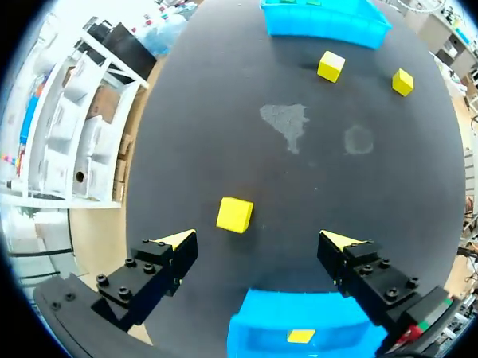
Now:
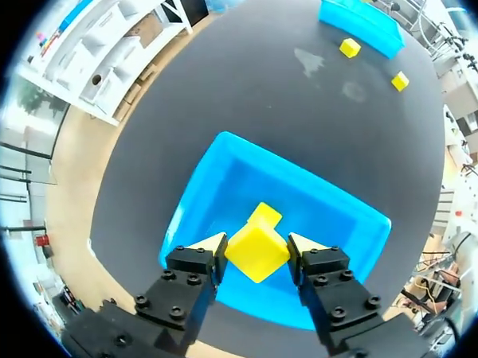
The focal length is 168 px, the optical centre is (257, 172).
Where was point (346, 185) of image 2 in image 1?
hidden
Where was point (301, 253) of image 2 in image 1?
on the gripper
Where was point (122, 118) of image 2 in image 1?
[121, 198]
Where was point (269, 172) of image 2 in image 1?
[290, 292]
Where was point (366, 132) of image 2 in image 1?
[385, 191]
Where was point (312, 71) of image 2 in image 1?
[297, 138]
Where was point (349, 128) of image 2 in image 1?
[365, 201]
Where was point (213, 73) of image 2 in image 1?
[180, 195]
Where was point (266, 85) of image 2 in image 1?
[247, 193]
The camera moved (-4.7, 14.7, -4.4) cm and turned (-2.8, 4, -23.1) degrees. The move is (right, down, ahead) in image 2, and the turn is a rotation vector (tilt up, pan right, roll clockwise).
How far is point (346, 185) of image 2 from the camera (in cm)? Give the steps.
Match in image 1: hidden, so can't triangulate
Estimated depth: about 22.3 cm
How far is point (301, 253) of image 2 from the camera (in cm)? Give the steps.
Match in image 1: it moves with the camera, so can't triangulate
Estimated depth: about 8.2 cm
